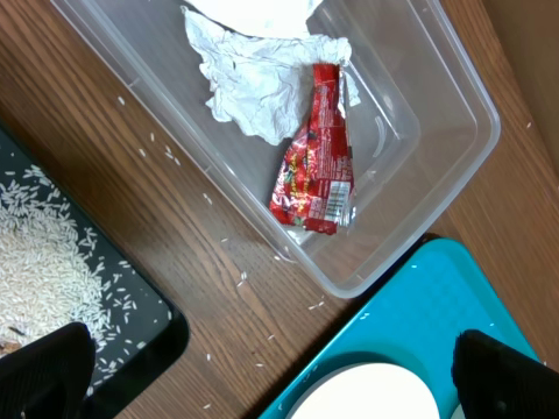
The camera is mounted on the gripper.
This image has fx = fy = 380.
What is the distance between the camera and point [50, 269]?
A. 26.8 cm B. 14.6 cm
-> A. 26.8 cm
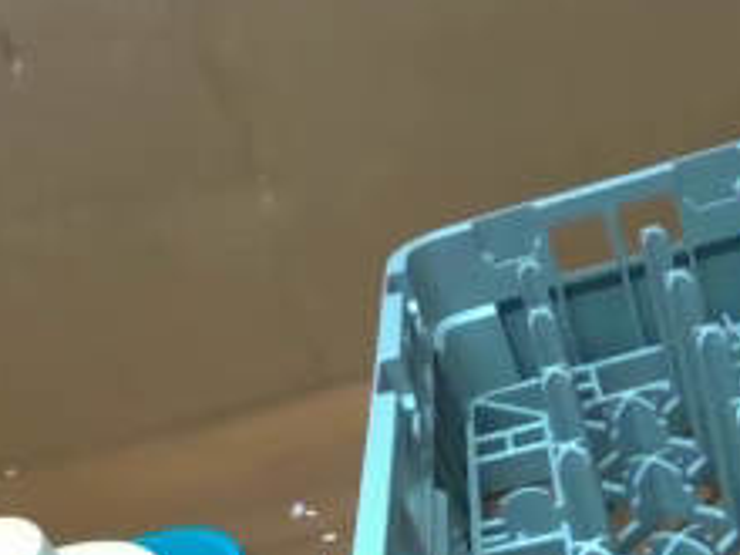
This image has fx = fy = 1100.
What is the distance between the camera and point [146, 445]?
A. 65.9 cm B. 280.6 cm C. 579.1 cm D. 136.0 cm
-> A. 65.9 cm
